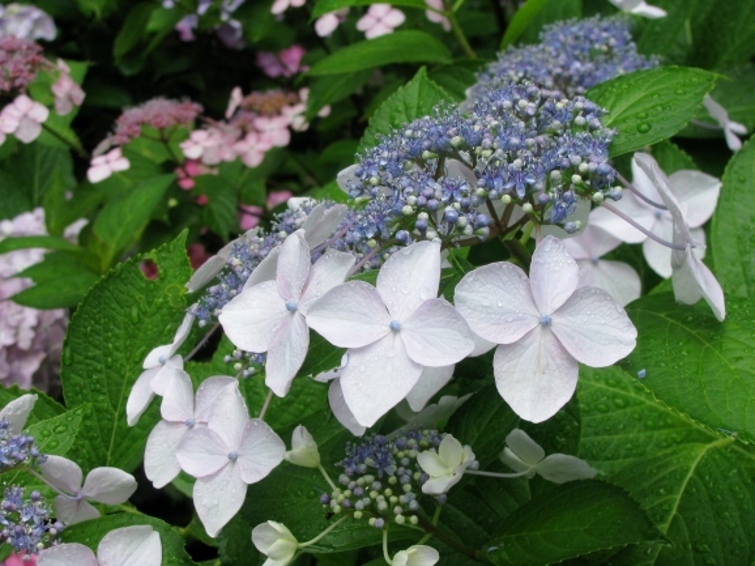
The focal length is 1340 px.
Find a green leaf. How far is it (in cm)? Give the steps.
Pixel: (122, 350)
Edges: (85, 468), (184, 233)
Size in the image = √((184 - 85)² + (468 - 233)²) = 255 px
True size ≈ 8.1 cm
Depth = focal length × true size / size in the image = 1340 × 8.1 / 255 = 42.6 cm
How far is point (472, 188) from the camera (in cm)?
33.3
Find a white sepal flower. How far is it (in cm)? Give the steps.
Pixel: (542, 327)
Edges: (485, 266), (591, 366)
Size in the image = √((591 - 485)² + (366 - 266)²) = 146 px
True size ≈ 3.4 cm
Depth = focal length × true size / size in the image = 1340 × 3.4 / 146 = 31.2 cm
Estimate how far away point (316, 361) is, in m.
0.33
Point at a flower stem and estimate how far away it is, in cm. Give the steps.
Pixel: (323, 533)
Edges: (299, 547), (348, 516)
Size in the image = √((348 - 299)² + (547 - 516)²) = 58 px
True size ≈ 1.5 cm
Depth = focal length × true size / size in the image = 1340 × 1.5 / 58 = 34.7 cm
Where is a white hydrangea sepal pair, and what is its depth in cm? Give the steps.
Pixel: (391, 331)
Edges: (349, 408), (438, 245)
Size in the image = √((438 - 349)² + (408 - 245)²) = 186 px
True size ≈ 4.4 cm
Depth = focal length × true size / size in the image = 1340 × 4.4 / 186 = 31.7 cm
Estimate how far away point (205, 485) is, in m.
0.35
